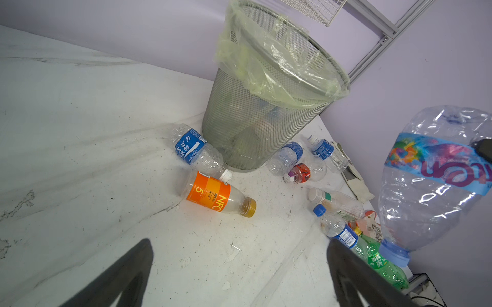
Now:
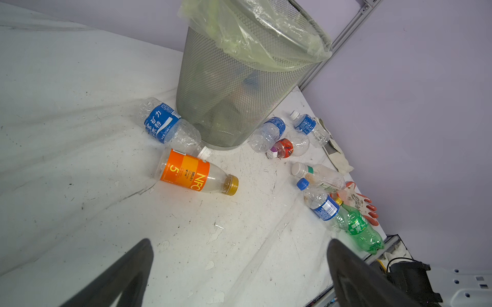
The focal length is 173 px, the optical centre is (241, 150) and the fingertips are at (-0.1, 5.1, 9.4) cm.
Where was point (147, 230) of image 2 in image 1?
[171, 245]
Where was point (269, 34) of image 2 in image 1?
[291, 80]
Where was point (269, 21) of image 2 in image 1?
[291, 70]
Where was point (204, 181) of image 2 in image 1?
[225, 202]
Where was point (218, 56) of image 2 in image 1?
[244, 93]
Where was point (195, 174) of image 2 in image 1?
[217, 195]
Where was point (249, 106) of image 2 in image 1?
[269, 135]
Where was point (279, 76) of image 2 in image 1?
[298, 112]
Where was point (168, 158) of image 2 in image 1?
[195, 180]
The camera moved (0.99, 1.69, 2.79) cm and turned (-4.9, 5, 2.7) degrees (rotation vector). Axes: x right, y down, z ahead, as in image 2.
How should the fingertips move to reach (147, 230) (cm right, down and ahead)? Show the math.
Match in image 1: (171, 245)
Lens distortion: small, but non-square pixels can throw off triangulation
Depth by eye: about 28.6 cm
Right of the camera: about -15.5 cm
Down from the camera: about 12.3 cm
From the fingertips = (right, down, depth) - fingertips = (-15.5, 12.3, 28.6) - (-0.1, 5.1, 9.4) = (-15.4, 7.2, 19.2) cm
If I closed now, would that point be between the fingertips? no
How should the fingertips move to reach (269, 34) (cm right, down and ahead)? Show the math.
Match in image 1: (291, 80)
Lens distortion: small, but non-square pixels can throw off triangulation
Depth by eye: about 21.0 cm
Right of the camera: about 3.5 cm
Down from the camera: about -13.2 cm
From the fingertips = (right, down, depth) - fingertips = (3.5, -13.2, 21.0) - (-0.1, 5.1, 9.4) = (3.6, -18.3, 11.6) cm
If I closed now, would that point be between the fingertips? no
